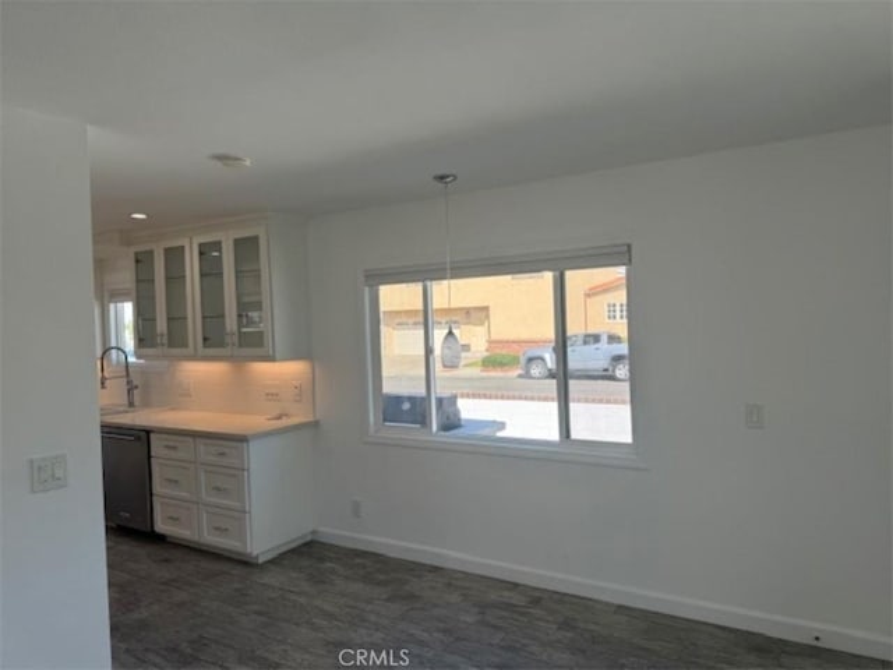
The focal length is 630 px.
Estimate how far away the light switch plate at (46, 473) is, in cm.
217.6
